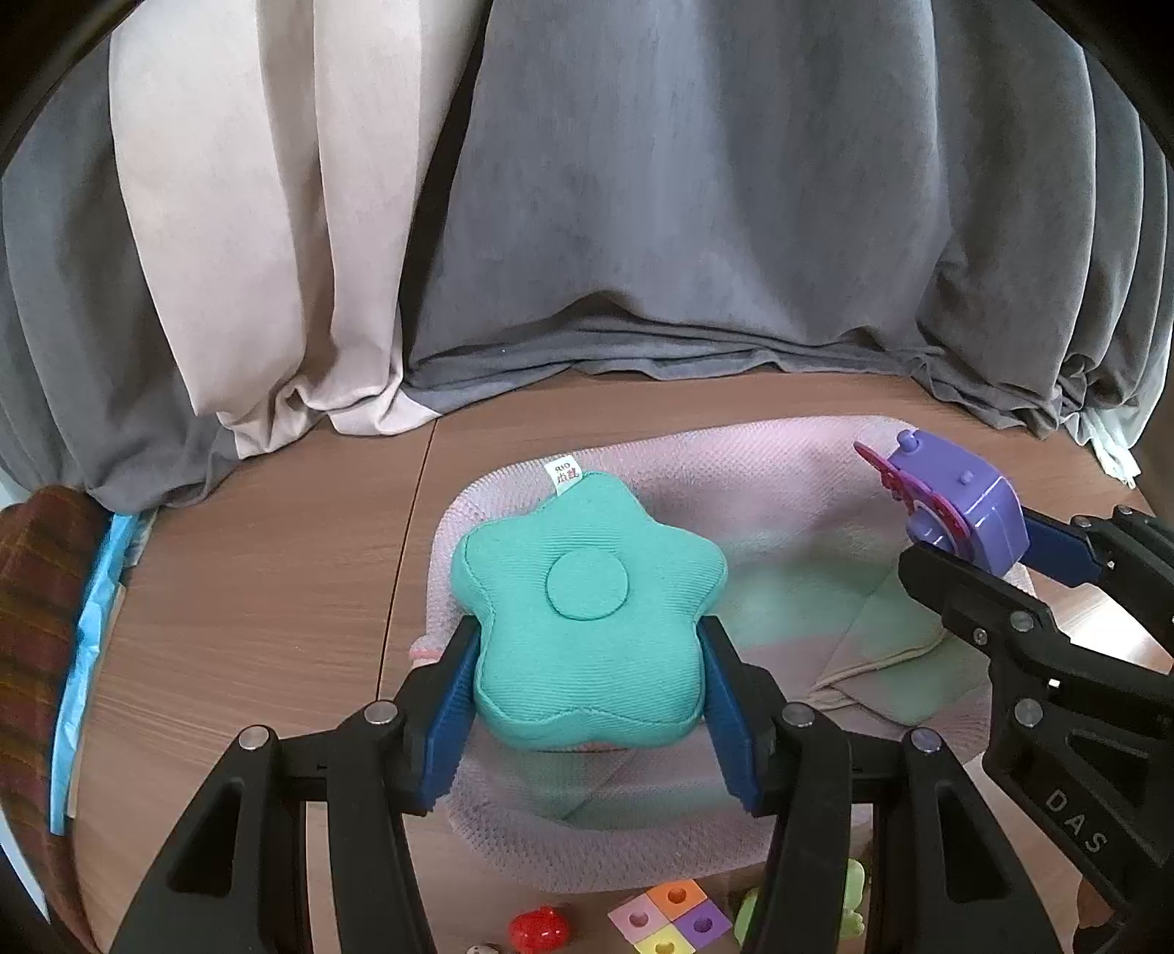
Find which of the pink knitted basket at x=771, y=470 and the wooden counter at x=279, y=558 lies farther from the camera.
a. the pink knitted basket
b. the wooden counter
b. the wooden counter
I'm curious how wide the teal star-shaped cushion at x=591, y=613 is.
a. 1.4 in
b. 3.9 in
c. 2.3 in
d. 6.4 in
c. 2.3 in
Depth estimate for the teal star-shaped cushion at x=591, y=613, please.
a. 4.1 in
b. 2.4 in
c. 12.3 in
d. 7.1 in
a. 4.1 in
